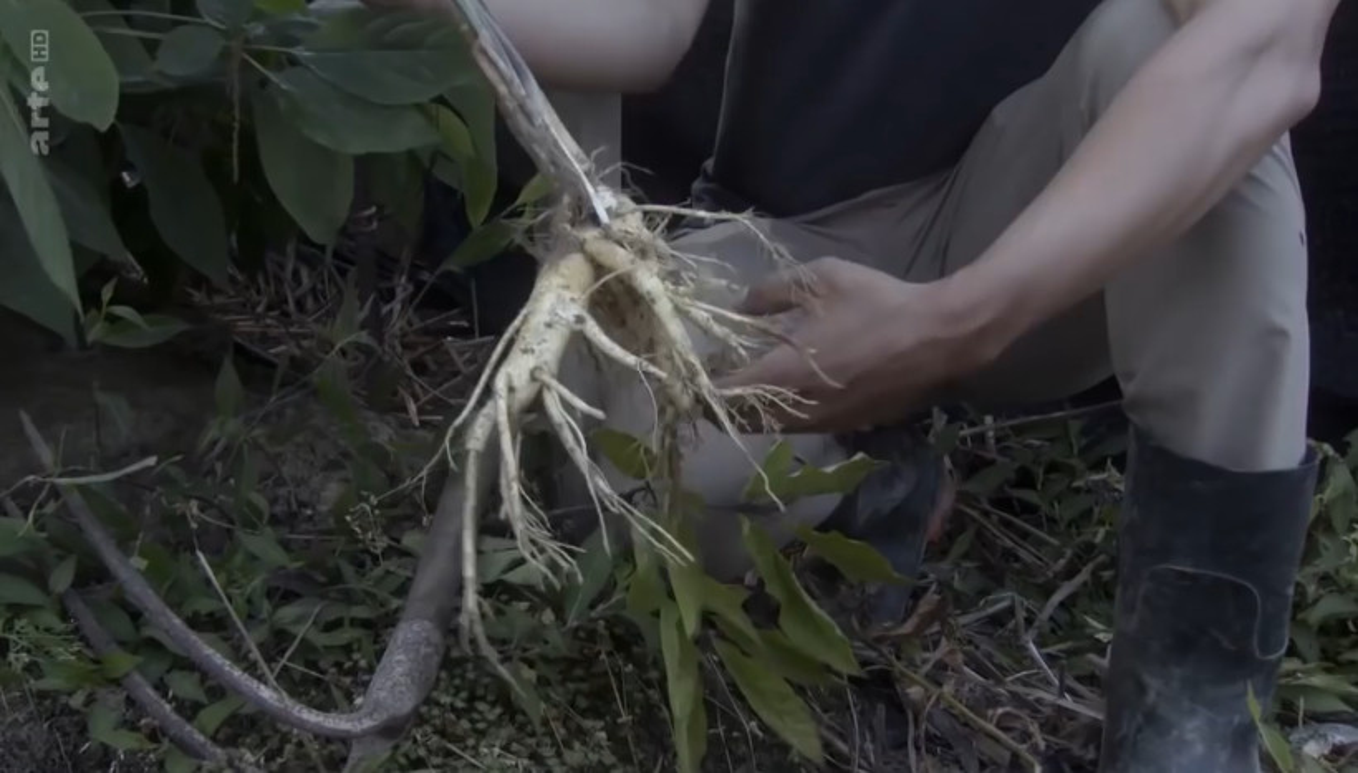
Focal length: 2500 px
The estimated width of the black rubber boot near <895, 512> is 0.1 m.
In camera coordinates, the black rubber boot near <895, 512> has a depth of 2.3 m.
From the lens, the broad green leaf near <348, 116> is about 2.0 m away.
